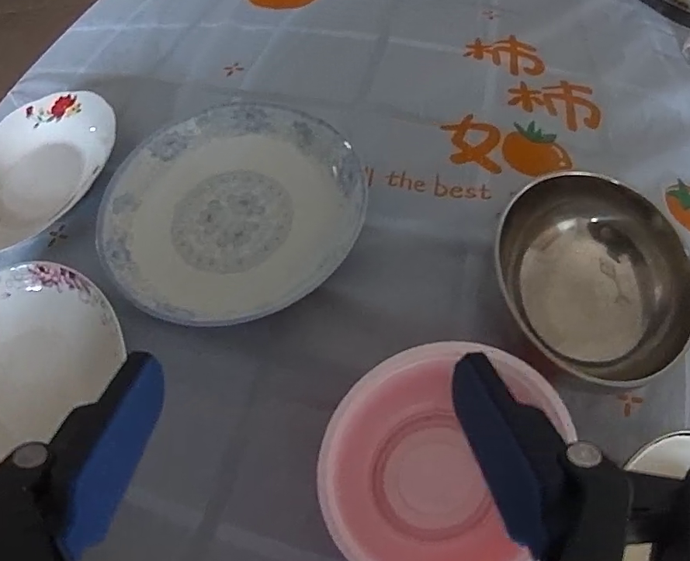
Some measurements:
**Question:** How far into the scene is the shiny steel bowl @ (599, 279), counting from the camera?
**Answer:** About 0.260 m

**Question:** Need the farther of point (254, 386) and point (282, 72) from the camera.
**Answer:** Point (282, 72)

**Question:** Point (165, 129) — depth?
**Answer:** About 0.318 m

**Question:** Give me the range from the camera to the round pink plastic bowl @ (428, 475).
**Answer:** About 0.234 m

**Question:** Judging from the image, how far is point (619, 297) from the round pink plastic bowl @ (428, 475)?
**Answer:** About 0.152 m

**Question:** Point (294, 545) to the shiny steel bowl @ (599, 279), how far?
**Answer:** About 0.228 m

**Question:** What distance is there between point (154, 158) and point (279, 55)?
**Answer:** About 0.169 m

